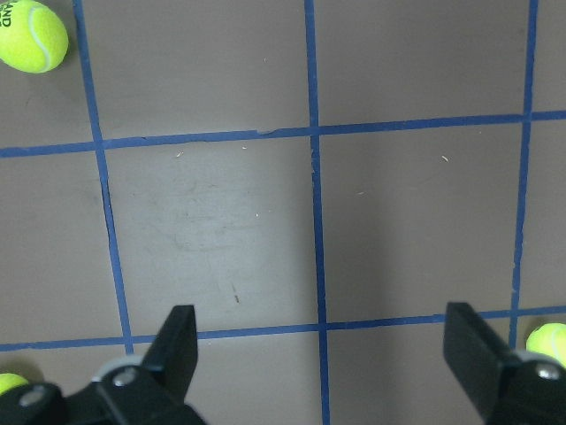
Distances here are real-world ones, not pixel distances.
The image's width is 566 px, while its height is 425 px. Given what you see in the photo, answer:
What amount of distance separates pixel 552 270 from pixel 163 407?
0.547 m

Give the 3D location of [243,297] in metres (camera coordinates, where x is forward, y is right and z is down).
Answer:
(0.502, -0.057, 0.104)

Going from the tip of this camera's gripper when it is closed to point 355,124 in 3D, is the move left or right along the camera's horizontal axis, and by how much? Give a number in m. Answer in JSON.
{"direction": "right", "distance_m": 0.060}

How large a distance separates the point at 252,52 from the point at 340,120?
0.393 feet

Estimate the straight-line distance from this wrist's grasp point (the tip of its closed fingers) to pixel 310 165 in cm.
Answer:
32.3

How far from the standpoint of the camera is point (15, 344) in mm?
507

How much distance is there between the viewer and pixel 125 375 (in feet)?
0.323

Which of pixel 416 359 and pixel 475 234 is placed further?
pixel 416 359

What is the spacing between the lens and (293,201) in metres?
0.477

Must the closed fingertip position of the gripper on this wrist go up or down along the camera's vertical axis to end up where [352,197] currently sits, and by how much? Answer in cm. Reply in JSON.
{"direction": "up", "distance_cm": 5.4}

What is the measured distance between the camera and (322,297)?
50.4 cm

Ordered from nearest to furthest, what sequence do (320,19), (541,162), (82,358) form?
1. (320,19)
2. (541,162)
3. (82,358)

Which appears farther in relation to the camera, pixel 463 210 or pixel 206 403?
pixel 206 403

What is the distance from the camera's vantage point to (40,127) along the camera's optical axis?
1.482ft

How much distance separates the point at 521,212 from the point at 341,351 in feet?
0.901

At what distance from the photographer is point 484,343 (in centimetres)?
11.4

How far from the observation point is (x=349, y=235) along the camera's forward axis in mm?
488

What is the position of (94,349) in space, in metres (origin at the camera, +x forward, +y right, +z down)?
(0.511, -0.243, 0.171)

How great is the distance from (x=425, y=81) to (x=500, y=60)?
0.083 metres

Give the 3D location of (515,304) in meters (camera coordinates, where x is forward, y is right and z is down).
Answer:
(0.513, 0.279, 0.116)

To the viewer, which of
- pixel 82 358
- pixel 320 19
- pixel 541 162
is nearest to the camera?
pixel 320 19

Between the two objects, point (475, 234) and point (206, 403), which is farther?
point (206, 403)

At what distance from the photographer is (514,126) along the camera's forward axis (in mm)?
465

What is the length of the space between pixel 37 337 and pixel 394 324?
0.441m

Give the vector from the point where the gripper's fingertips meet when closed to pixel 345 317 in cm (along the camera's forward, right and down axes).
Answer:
(35.2, 5.7, 9.3)

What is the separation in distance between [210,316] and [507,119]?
0.414m

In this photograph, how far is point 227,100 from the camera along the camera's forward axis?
0.451m
